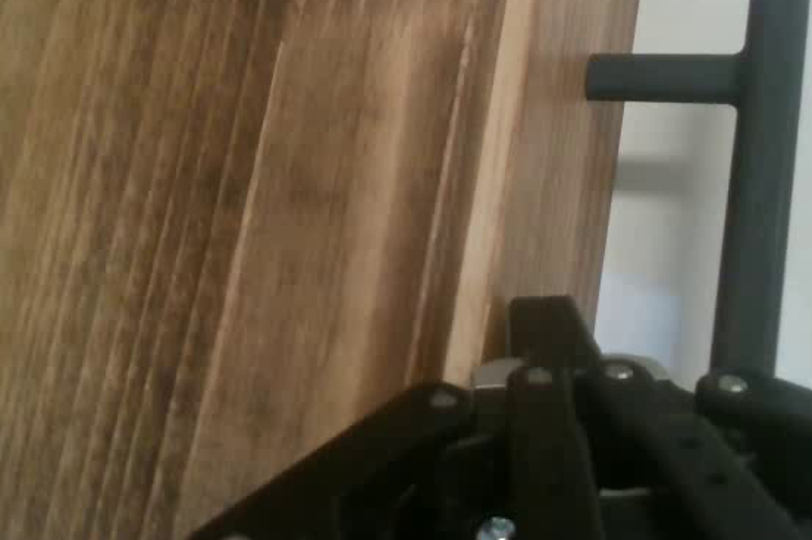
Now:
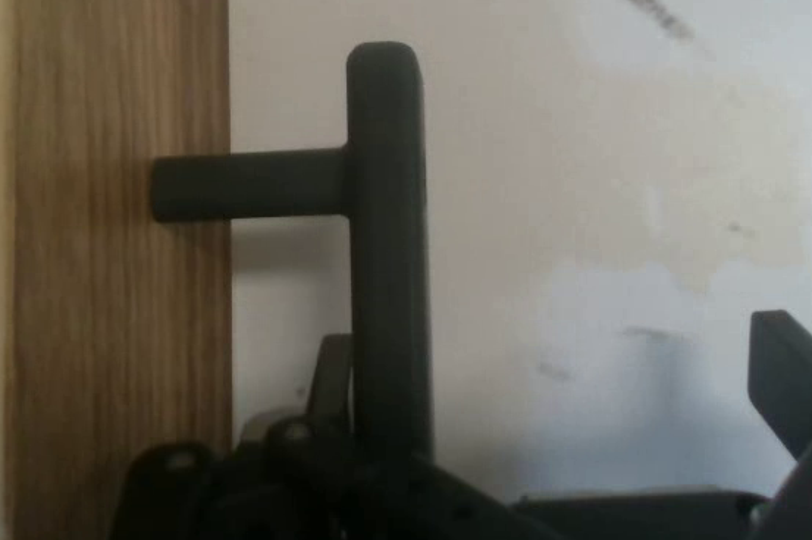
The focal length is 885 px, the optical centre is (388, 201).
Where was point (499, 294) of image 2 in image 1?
out of view
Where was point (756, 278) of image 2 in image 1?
out of view
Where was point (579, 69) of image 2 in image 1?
out of view
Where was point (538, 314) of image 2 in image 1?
out of view
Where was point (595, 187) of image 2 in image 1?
out of view
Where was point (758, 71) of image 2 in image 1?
out of view
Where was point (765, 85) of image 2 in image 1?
out of view
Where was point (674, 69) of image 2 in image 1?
out of view
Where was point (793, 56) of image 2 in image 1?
out of view
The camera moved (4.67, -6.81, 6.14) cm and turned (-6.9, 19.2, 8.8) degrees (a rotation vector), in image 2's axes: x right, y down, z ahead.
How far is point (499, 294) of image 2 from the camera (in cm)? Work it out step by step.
Same point in image 1: out of view, so can't triangulate
Depth ~ 23.5 cm
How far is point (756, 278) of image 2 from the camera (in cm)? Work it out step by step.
Same point in image 1: out of view, so can't triangulate
Depth ~ 22.7 cm
